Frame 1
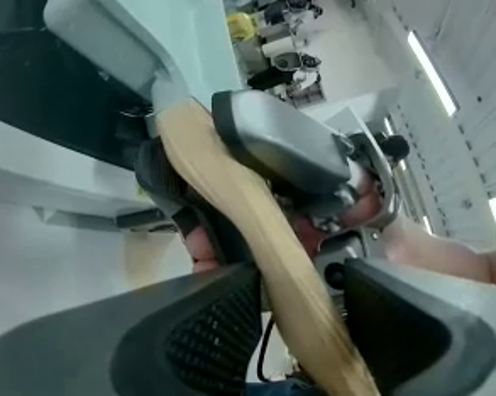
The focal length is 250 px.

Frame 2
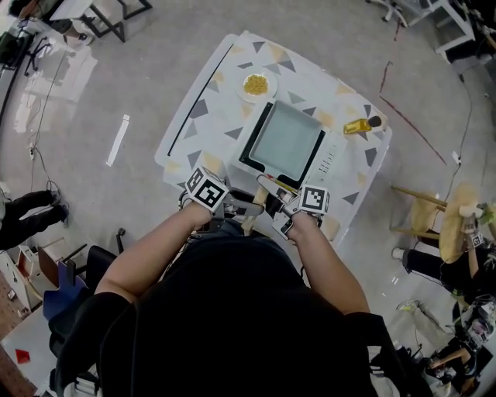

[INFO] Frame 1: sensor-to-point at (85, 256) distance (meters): 0.21
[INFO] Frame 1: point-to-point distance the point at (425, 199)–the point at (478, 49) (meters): 3.16
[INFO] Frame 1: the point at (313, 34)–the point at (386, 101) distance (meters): 1.99
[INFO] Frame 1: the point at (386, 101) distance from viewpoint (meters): 4.28
